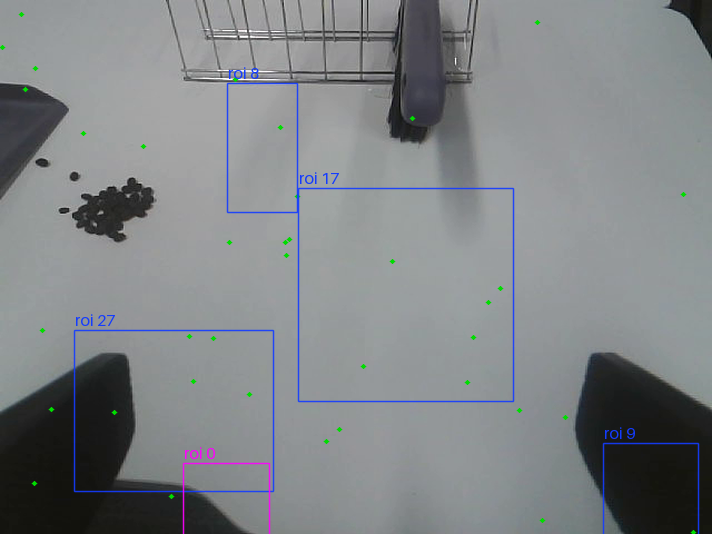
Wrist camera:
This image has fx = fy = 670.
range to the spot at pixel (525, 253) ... 40.7cm
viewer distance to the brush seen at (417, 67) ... 34.0cm
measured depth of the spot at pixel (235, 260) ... 41.3cm
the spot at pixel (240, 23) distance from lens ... 59.8cm
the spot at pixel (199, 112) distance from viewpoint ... 50.8cm
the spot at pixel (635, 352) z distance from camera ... 35.9cm
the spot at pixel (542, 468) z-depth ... 31.6cm
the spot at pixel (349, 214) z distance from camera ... 43.4cm
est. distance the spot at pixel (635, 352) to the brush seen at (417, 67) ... 18.8cm
